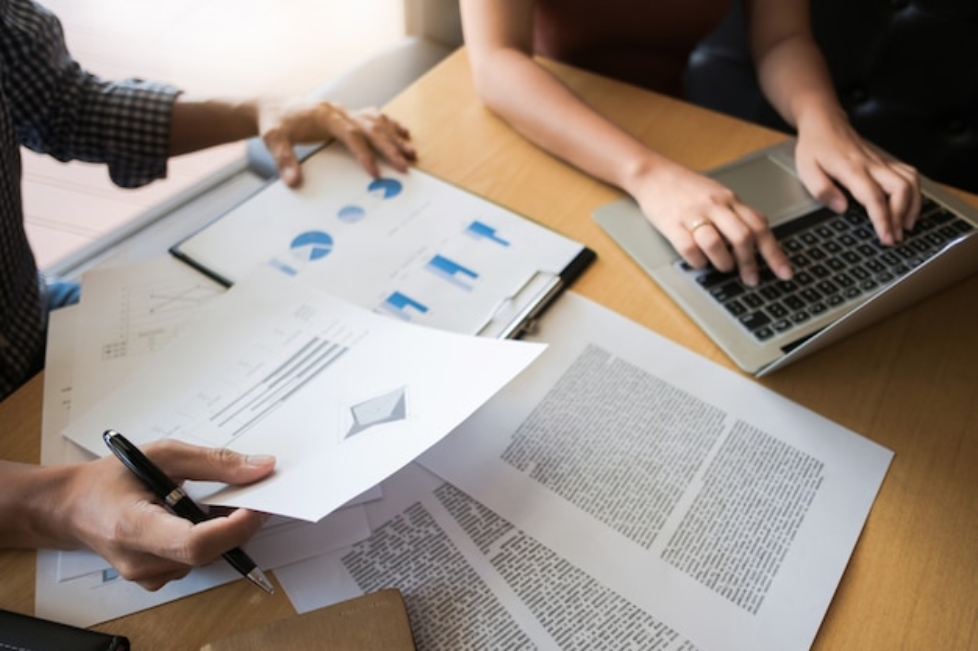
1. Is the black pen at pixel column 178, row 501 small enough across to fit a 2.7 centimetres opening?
Yes
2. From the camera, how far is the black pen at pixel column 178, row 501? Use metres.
0.574 metres
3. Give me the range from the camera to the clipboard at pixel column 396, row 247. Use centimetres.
75.1 centimetres
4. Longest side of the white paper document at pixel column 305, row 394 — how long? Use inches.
11.8 inches
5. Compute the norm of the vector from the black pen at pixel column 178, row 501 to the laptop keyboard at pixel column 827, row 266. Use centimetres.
48.0 centimetres
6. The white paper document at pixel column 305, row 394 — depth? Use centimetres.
63.9 centimetres
